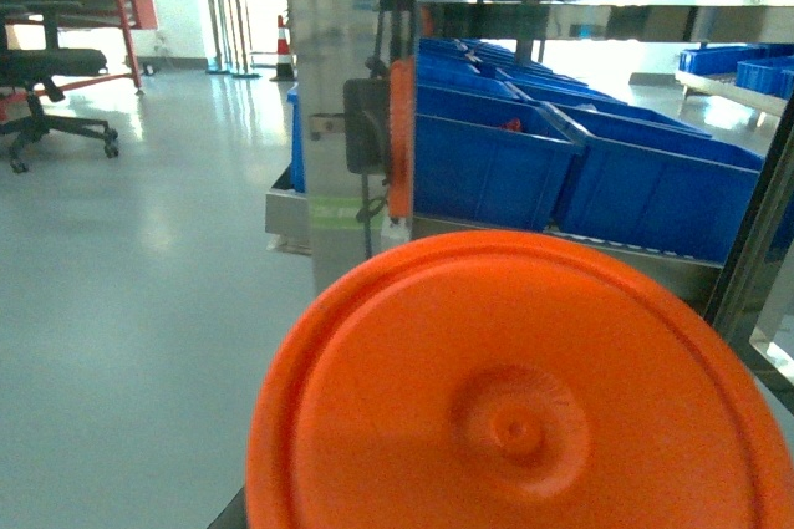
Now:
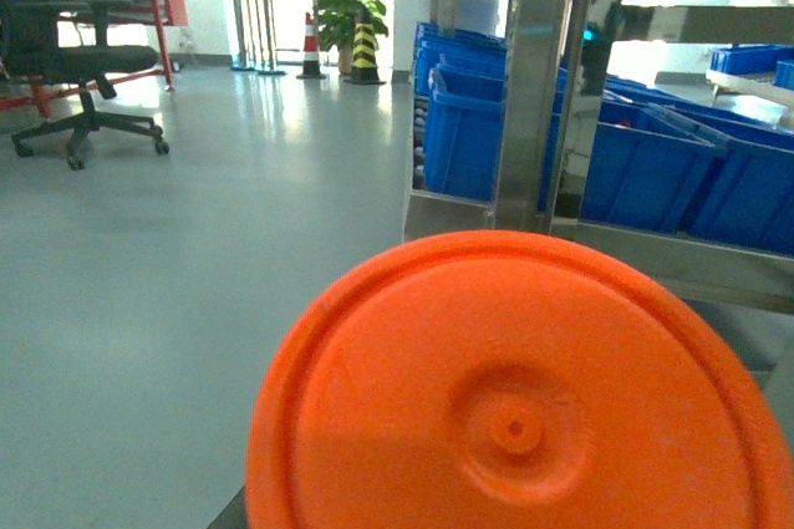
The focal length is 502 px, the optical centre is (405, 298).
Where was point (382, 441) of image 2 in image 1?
moved
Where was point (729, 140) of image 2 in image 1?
[588, 136]
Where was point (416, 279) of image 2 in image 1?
moved
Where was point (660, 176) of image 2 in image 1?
[521, 174]
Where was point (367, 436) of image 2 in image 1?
moved
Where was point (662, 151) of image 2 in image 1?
[519, 149]
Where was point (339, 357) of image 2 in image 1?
moved
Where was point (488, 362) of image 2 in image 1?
moved
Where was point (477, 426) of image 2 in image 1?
moved
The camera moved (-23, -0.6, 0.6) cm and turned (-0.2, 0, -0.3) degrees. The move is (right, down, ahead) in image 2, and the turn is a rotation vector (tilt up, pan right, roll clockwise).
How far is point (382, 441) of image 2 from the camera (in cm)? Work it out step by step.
In image 1: it moved, so can't triangulate
Depth by eye ≈ 7.3 cm
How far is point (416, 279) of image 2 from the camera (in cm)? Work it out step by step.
In image 1: it moved, so can't triangulate
Depth by eye ≈ 7.4 cm
